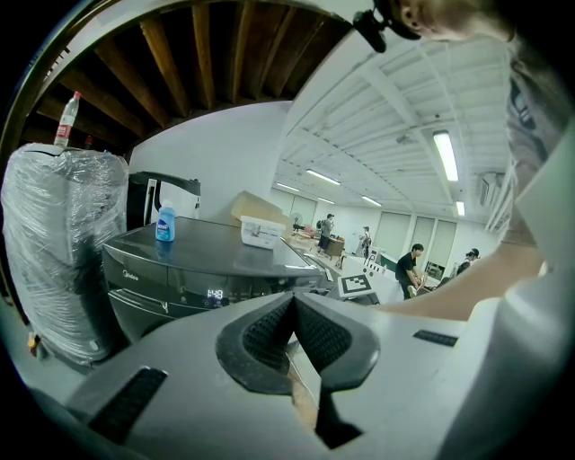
Question: Looking at this photo, what's the depth of the spot at pixel (340, 154)? I need it in centimeters.
Answer: 253 centimeters

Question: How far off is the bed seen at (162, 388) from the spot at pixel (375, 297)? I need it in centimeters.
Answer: I can't answer that: there isn't a bed in the photo.

Question: Find a washing machine. Give the pixel, then the depth in centimeters.
Answer: (207, 260), 28 centimeters

